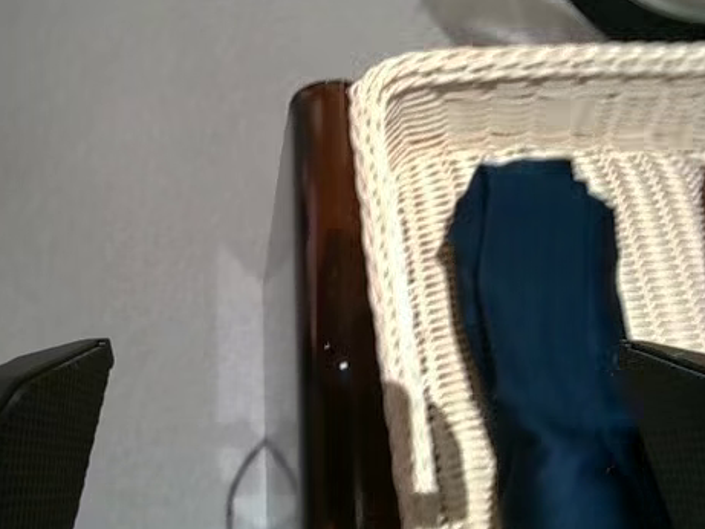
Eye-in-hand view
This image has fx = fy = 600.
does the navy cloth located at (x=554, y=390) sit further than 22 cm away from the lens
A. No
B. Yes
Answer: B
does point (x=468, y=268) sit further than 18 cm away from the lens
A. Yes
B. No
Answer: A
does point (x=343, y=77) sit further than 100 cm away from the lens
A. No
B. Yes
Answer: A
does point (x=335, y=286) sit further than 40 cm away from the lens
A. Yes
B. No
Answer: B
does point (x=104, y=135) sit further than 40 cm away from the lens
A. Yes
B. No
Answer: A
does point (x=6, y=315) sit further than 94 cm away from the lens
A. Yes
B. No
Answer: B
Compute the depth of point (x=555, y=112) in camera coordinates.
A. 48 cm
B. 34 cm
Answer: B
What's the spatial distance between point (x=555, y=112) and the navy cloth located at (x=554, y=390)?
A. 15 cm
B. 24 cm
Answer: A
